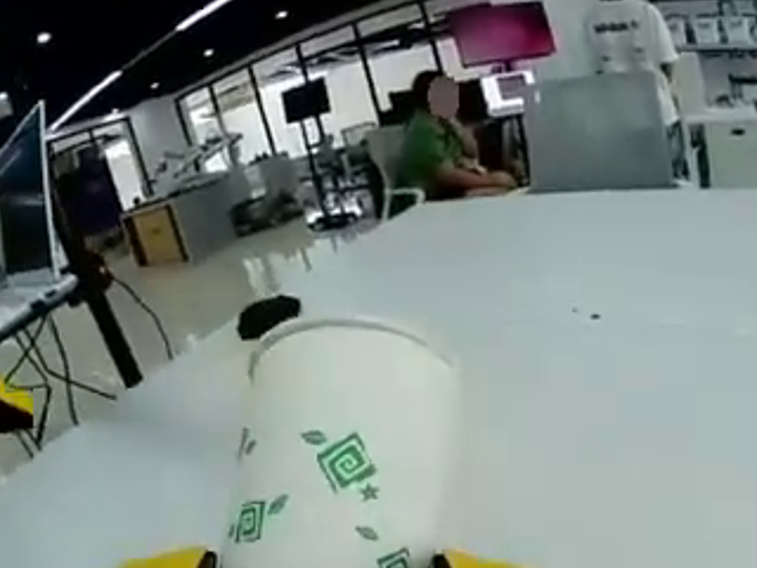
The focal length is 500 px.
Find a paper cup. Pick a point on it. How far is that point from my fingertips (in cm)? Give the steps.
Where the fingertips would meet: pixel (360, 519), depth ≈ 12.8 cm
Paper cup: pixel (351, 427), depth ≈ 11.7 cm
Forward = object depth − fingertip depth = 11.7 − 12.8 = -1.1 cm
Right of the fingertips ≈ -0.4 cm
Down from the fingertips ≈ -2.9 cm
Straight-line distance = √(forward² + right² + down²) = √((-1.1)² + (-0.4)² + (-2.9)²) = 3.1 cm
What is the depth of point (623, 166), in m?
1.24
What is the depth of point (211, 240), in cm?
492.0
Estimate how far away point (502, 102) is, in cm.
265.8
